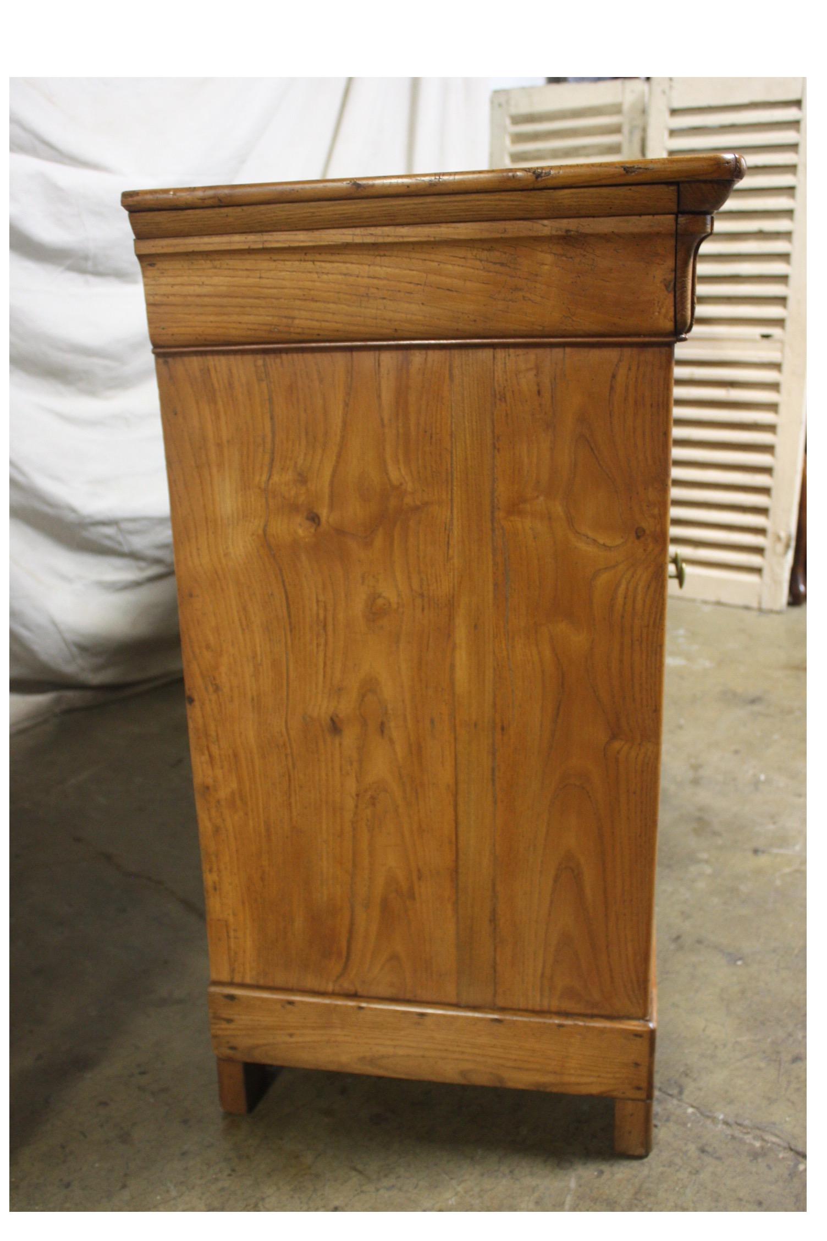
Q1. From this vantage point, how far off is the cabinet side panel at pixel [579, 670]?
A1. 63.1 inches

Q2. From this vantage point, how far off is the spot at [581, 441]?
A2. 60.6 inches

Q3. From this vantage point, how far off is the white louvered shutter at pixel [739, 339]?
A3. 132.7 inches

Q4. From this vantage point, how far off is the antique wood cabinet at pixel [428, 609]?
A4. 63.5 inches

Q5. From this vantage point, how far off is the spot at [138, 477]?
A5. 119.8 inches

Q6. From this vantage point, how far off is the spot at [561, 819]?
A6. 65.0 inches

